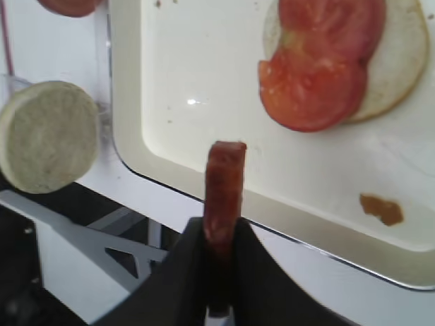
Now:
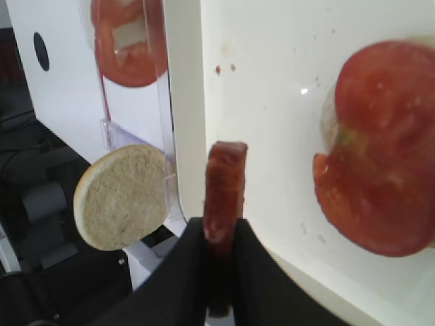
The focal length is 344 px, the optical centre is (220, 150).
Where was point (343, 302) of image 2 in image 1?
[273, 200]
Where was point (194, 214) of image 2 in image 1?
[128, 152]
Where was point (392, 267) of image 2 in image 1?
[314, 155]
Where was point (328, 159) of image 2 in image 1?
[270, 63]
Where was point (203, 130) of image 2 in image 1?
[139, 66]
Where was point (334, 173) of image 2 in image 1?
[275, 73]
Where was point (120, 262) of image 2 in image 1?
[26, 231]
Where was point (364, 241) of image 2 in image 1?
[300, 123]
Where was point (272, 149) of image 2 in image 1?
[213, 73]
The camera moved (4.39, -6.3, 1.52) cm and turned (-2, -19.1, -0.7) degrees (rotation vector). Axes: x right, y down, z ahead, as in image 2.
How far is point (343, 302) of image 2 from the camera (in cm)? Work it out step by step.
Match in image 1: (273, 200)
Lens distortion: small
Without the rotation = (273, 200) rotated by (2, 19.1, 0.7) degrees = (401, 194)
Parallax in y = 194 − 302 = -108 px
Pixels from centre = 194 − 150 = 44 px
Depth = (focal length × move down − pixels from centre × move ahead) ÷ parallax = (344 × (-6.3) − 44 × 1.52) ÷ (-108) = (-2167.2 − 66.88) ÷ (-108) = -2234.08 ÷ (-108) = 20.7 cm
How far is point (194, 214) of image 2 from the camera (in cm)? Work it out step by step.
Match in image 1: (128, 152)
Lens distortion: small
Without the rotation = (128, 152) rotated by (2, 19.1, 0.7) degrees = (245, 140)
Parallax in y = 140 − 214 = -74 px
Pixels from centre = 140 − 150 = -10 px
Depth = (focal length × move down − pixels from centre × move ahead) ÷ parallax = (344 × (-6.3) − (-10) × 1.52) ÷ (-74) = (-2167.2 − (-15.2)) ÷ (-74) = -2152 ÷ (-74) = 29.1 cm
